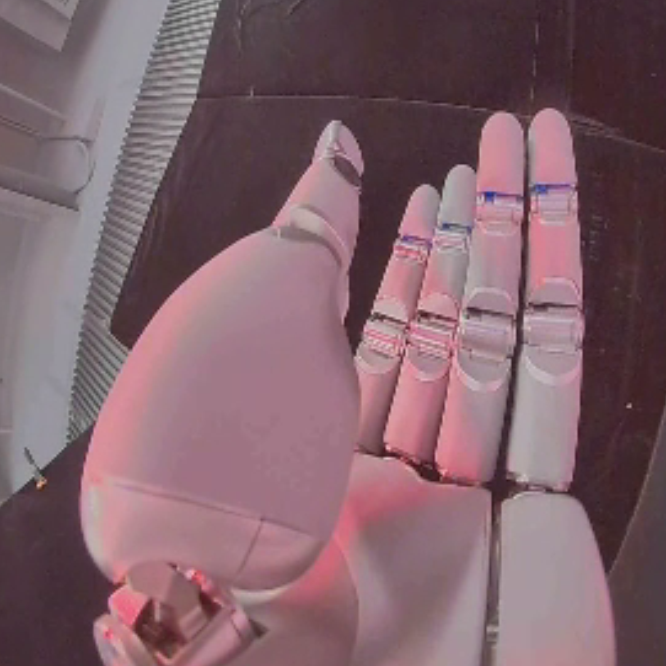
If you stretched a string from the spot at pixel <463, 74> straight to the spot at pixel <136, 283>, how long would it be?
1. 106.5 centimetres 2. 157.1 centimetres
1

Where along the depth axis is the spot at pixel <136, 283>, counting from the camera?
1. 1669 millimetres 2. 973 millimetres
2

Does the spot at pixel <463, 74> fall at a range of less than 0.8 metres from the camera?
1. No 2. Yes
2

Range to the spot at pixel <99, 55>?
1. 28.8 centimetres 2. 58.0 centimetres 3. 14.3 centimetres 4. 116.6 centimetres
4

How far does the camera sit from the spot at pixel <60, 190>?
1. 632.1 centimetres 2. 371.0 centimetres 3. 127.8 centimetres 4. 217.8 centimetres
3

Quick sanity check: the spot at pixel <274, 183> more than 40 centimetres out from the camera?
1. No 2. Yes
2

